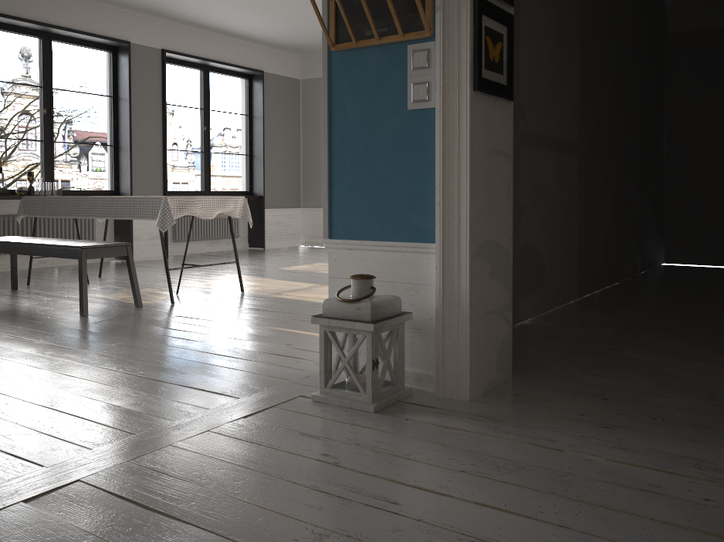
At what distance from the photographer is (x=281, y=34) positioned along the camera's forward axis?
9.13 metres

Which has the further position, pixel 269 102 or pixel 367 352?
pixel 269 102

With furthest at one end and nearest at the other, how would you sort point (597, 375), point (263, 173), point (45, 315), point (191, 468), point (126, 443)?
1. point (263, 173)
2. point (45, 315)
3. point (597, 375)
4. point (126, 443)
5. point (191, 468)

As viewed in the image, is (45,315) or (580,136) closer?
(45,315)

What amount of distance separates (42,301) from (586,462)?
4.36 meters

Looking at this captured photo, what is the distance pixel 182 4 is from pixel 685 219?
6.24 metres

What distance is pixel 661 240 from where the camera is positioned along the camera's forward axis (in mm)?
7606

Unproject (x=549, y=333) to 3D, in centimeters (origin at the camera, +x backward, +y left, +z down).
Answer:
(-389, -106, 35)

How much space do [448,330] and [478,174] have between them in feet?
2.01

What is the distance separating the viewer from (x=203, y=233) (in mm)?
9402

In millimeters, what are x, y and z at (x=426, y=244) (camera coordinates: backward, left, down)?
(-2675, -253, -104)

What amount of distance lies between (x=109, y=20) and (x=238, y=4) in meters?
1.52

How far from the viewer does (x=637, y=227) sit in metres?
6.67

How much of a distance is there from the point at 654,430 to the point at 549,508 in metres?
0.75

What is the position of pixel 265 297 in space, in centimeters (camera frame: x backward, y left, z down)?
(-528, 74, 20)

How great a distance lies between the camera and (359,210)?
9.44ft

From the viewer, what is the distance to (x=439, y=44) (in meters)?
2.53

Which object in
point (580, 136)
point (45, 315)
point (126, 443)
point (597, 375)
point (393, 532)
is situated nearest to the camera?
point (393, 532)

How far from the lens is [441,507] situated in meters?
1.76

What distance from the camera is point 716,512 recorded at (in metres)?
1.72

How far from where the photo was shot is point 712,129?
7.38 metres

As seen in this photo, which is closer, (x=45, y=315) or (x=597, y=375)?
(x=597, y=375)

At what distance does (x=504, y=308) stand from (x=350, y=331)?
720 millimetres
